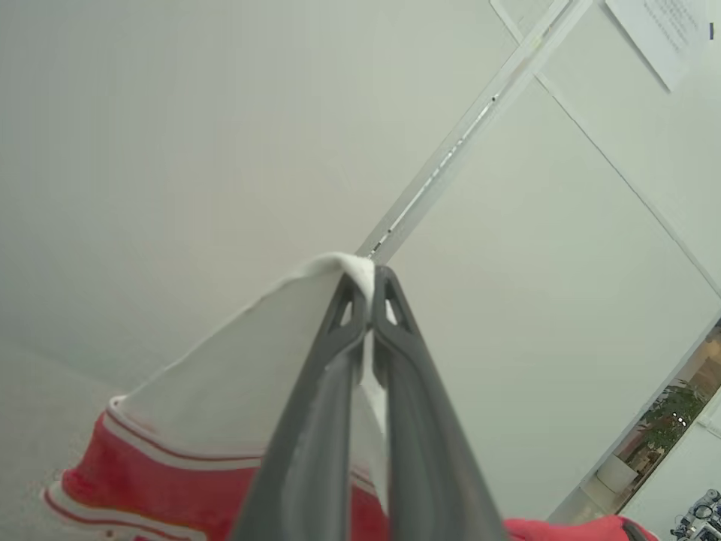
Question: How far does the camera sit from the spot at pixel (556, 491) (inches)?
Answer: about 46.6 inches

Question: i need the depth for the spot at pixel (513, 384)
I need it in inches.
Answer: about 39.9 inches

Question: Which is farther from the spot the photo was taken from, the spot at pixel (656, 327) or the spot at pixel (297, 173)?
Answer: the spot at pixel (656, 327)

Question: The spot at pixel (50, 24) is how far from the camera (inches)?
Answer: about 20.1 inches

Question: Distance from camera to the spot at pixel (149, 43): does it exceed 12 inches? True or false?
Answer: true

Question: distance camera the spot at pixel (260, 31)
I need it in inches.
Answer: about 24.1 inches

